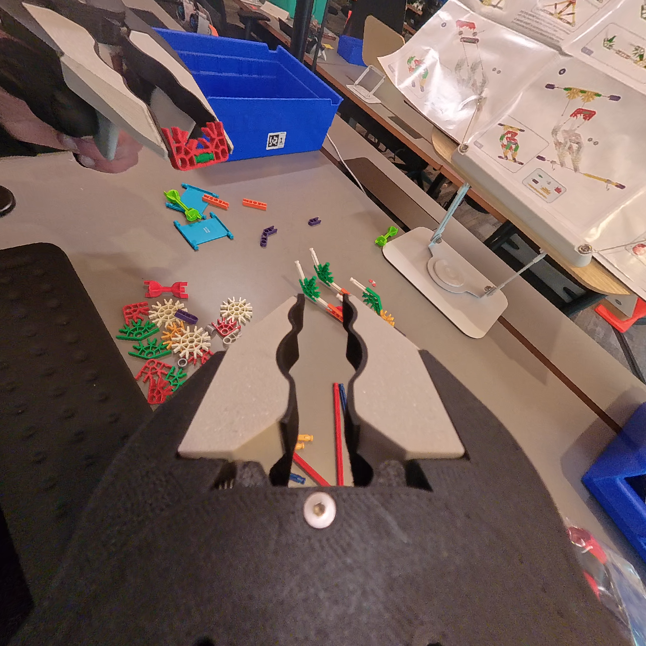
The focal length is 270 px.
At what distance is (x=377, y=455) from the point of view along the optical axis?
7.0cm

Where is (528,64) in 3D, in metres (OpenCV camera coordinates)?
(0.265, -0.334, 0.351)

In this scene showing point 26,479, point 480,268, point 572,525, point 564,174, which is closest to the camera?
point 26,479

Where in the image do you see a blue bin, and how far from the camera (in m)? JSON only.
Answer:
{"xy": [265, 105], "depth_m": 0.439}

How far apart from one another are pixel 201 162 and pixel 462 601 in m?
0.24

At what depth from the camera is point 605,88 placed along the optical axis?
31.6 cm

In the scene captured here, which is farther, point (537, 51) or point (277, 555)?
point (537, 51)

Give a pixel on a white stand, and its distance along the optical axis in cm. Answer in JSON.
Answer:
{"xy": [451, 279], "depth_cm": 47.9}

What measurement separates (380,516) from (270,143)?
1.975ft

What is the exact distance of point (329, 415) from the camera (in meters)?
0.30

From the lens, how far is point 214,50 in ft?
1.68

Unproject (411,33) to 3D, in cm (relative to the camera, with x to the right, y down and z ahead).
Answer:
(108.9, -357.0, 334.2)

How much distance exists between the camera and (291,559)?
0.143 feet

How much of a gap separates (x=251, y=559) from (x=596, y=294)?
1648mm

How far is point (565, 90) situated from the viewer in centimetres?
33.3

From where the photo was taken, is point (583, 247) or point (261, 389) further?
point (583, 247)

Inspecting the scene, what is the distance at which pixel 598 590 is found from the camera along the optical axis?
24.4 centimetres

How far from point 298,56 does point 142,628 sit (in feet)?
4.08

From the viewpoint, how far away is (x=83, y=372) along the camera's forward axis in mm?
237
